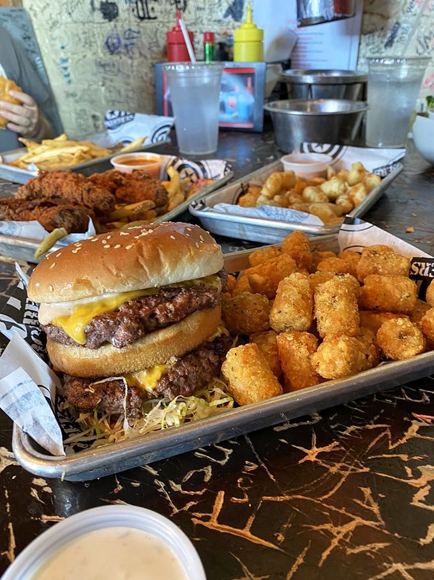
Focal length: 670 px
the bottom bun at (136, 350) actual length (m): 0.108
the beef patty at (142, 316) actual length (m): 0.109
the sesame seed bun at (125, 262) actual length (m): 0.124
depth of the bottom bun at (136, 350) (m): 0.427
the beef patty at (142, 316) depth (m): 0.419
